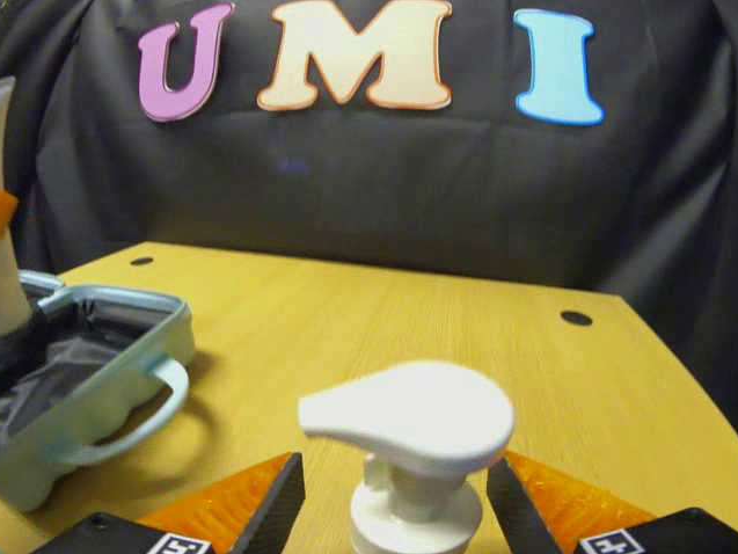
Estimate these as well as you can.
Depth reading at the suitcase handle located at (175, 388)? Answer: 0.276 m
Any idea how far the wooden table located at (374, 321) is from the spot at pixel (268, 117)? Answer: 0.532 m
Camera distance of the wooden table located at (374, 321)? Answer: 0.522 m
